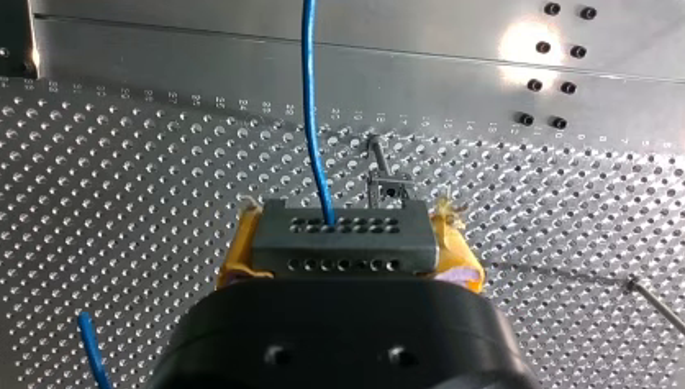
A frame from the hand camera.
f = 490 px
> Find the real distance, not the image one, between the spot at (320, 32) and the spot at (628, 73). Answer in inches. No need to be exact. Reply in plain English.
Taking depth into account, the spot at (320, 32) and the spot at (628, 73) are 10 inches apart.
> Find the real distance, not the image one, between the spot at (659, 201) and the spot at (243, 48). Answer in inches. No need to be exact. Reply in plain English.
Taking depth into account, the spot at (659, 201) and the spot at (243, 48) are 16 inches apart.
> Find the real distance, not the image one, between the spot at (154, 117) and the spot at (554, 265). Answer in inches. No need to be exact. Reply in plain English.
Taking depth into account, the spot at (154, 117) and the spot at (554, 265) are 16 inches apart.
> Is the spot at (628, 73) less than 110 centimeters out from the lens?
yes
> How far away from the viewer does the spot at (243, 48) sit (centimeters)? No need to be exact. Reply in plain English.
Relative to the camera, the spot at (243, 48) sits at a depth of 41 centimeters.
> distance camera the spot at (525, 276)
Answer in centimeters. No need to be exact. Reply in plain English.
The depth of the spot at (525, 276) is 49 centimeters.
